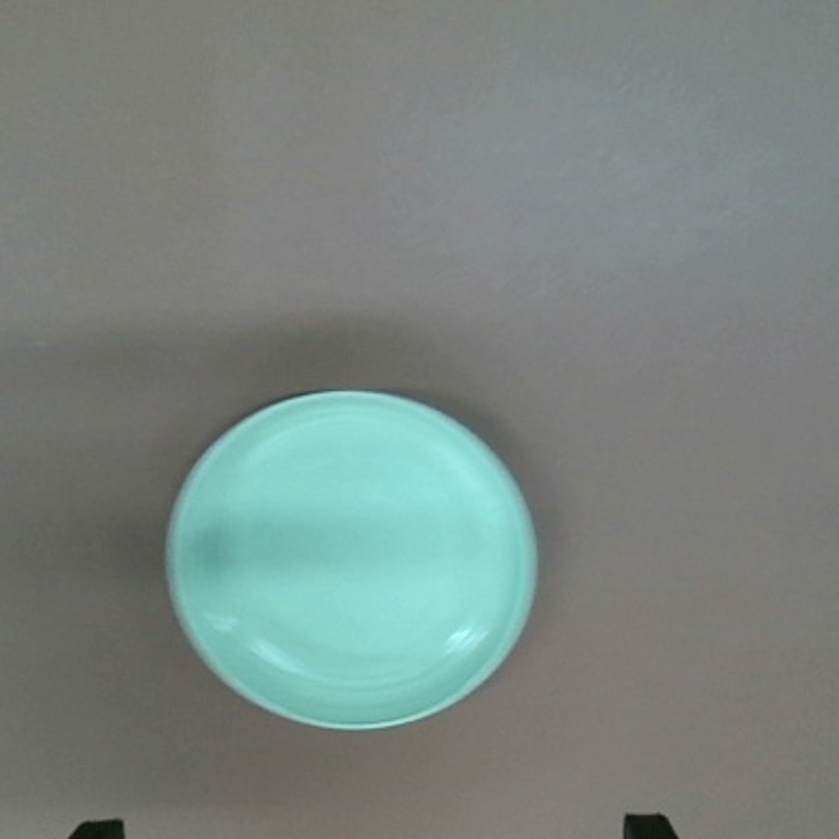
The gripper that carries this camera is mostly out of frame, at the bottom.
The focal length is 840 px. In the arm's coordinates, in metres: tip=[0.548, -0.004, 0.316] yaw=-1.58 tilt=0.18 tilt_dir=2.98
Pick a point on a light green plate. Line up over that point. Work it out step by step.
Light green plate: at (351, 553)
Going straight down, the gripper lands at: (420, 464)
Error right in the picture ≈ -0.042 m
Error up in the picture ≈ -0.052 m
Picture right, in the arm's axes = (cos(yaw), sin(yaw)) = (cos(-1.58), sin(-1.58)) = (-0.009, -1.000)
Picture up, in the arm's axes = (-sin(yaw), cos(yaw)) = (1.000, -0.009)
Move = error right · picture right + error up · picture up = -0.042 · (-0.009, -1.000) + (-0.052) · (1.000, -0.009) = (-0.052, 0.042) m
Goal = tip + move = (0.548, -0.004) + (-0.052, 0.042) = (0.496, 0.038) m
Length of the move = √((-0.052)² + 0.042²) = 0.067 m
Already lined up (within 0.02 m)? 0.067 ≥ 0.02, so no
